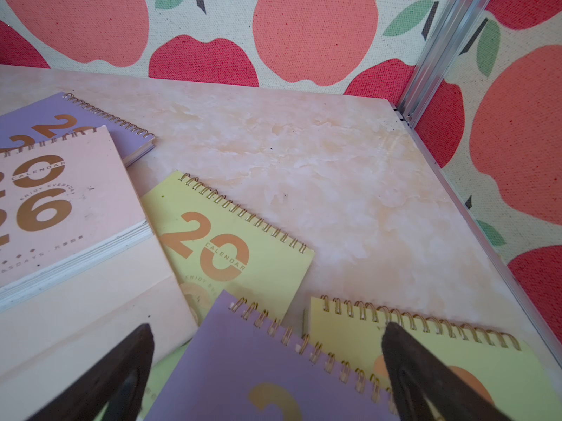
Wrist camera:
What distance lies between the lilac calendar at pixel (x=248, y=372) and the tips of the gripper, in cm? Return JSON.
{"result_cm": 5.0}
